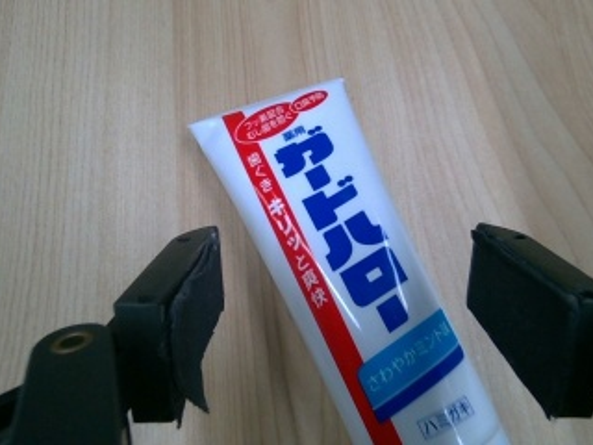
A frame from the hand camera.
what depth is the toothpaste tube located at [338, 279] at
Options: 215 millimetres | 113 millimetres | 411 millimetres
113 millimetres
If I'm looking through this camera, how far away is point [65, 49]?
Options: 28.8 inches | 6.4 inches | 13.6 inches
6.4 inches
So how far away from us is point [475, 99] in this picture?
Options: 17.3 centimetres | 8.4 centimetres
17.3 centimetres
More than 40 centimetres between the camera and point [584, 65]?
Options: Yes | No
No
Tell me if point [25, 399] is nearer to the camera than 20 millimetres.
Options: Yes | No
No
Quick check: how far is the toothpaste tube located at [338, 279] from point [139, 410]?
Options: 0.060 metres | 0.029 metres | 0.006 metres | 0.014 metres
0.060 metres
